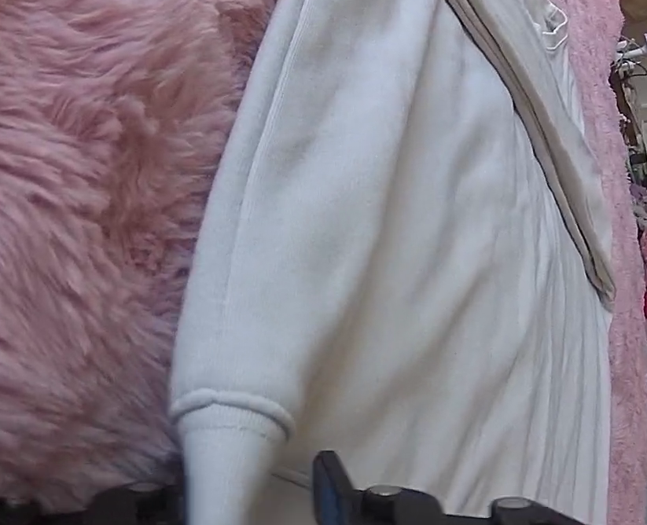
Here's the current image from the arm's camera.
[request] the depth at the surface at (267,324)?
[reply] 13.0 cm
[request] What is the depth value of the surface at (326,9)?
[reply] 18.3 cm
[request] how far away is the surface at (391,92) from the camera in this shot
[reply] 20.2 cm
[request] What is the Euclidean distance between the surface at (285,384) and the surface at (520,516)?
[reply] 5.6 cm
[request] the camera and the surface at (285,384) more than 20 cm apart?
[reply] No
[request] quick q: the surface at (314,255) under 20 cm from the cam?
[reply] Yes
